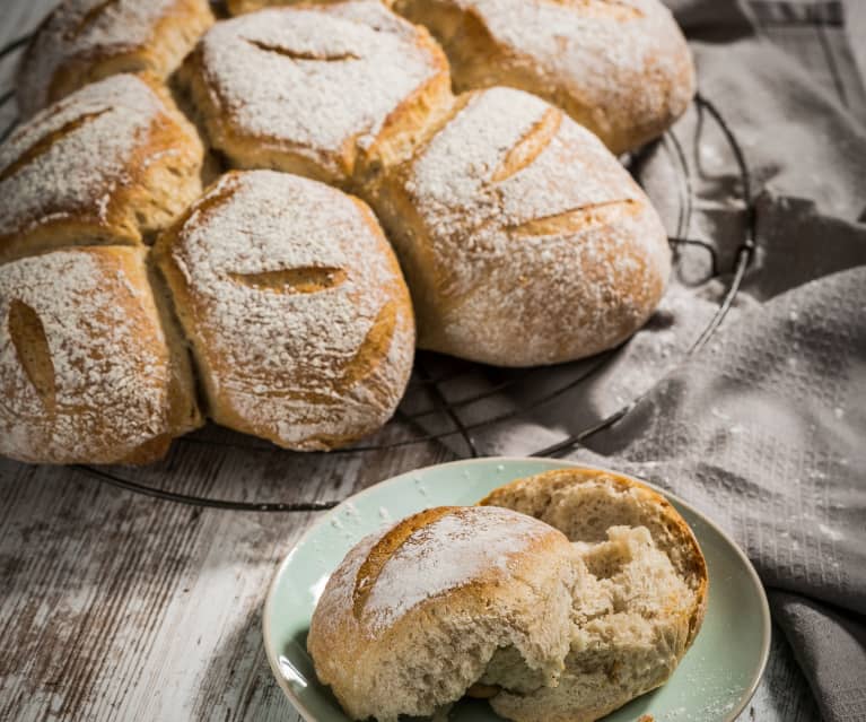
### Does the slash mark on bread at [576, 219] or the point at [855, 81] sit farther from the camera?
Looks like the point at [855, 81].

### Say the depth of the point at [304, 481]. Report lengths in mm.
The point at [304, 481] sits about 537 mm away.

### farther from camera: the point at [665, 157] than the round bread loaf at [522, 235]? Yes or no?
Yes.

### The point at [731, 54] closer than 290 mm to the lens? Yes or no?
No.

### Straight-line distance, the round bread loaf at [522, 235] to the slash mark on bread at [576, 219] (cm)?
That's roughly 2 cm.

